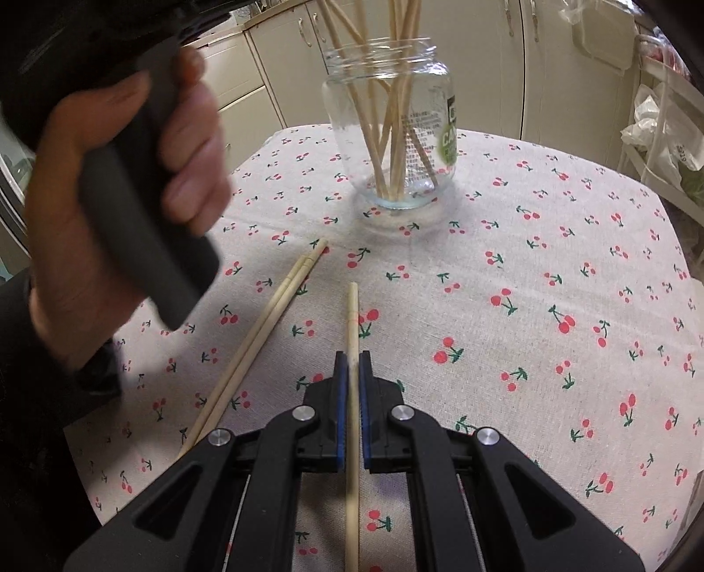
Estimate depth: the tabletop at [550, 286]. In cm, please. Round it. 13
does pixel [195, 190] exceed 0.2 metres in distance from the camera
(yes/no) No
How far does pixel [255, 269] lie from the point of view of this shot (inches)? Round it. 7
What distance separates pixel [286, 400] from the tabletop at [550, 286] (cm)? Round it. 16
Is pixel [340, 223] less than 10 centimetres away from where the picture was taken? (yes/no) No
